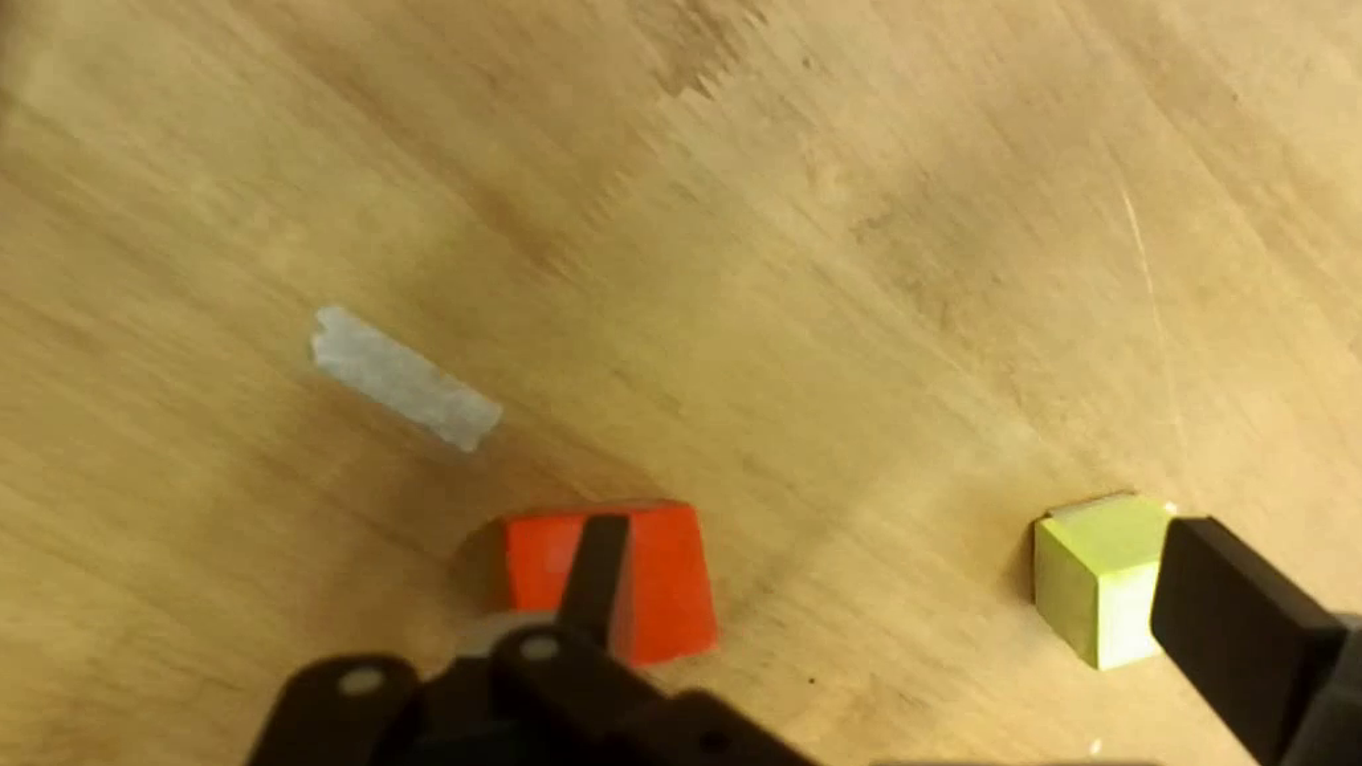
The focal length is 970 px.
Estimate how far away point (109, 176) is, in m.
0.182
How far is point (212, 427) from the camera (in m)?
0.200
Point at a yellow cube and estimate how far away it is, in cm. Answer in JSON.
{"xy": [1091, 577], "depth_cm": 23.8}
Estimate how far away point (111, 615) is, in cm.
20.5
